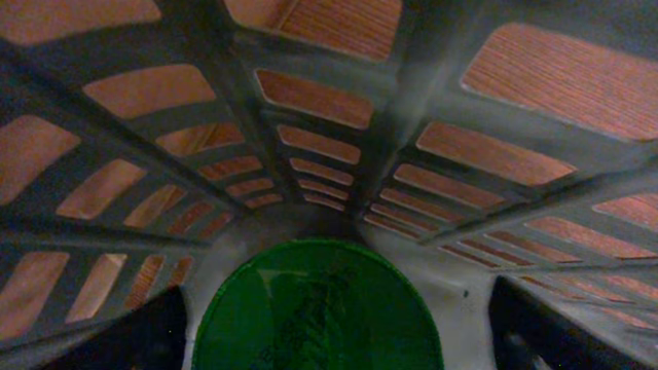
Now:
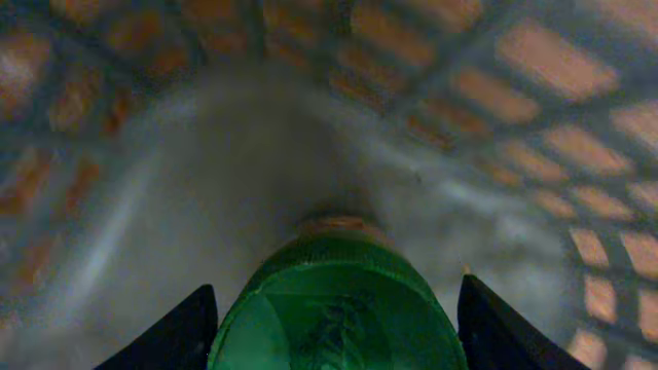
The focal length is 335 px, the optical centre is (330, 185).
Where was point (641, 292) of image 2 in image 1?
out of view
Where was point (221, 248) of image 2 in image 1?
out of view
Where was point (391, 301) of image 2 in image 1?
moved
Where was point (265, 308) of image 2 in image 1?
moved
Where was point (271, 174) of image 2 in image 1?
hidden
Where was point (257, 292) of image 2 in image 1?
on the gripper
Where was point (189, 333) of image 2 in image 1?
on the gripper
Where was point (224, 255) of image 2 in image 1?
out of view
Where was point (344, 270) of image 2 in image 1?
moved
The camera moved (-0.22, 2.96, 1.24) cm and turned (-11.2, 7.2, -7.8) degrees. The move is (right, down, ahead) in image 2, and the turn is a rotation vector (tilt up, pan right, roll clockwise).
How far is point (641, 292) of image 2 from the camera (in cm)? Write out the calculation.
In image 1: out of view, so can't triangulate
Depth by eye ≈ 13.4 cm
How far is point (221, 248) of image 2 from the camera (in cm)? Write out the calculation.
In image 1: out of view, so can't triangulate
Depth by eye ≈ 16.0 cm
